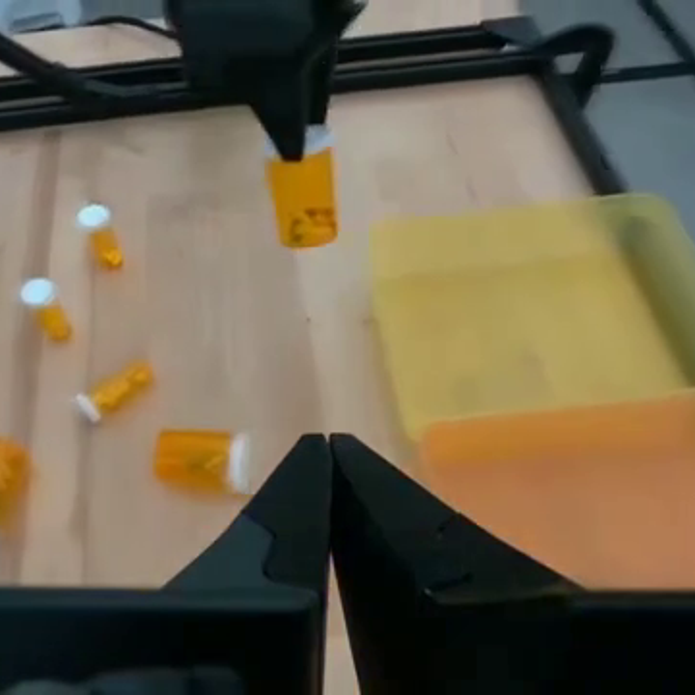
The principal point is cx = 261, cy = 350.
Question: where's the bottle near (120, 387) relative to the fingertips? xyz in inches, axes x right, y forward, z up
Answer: (-5.0, 15.7, -0.4)

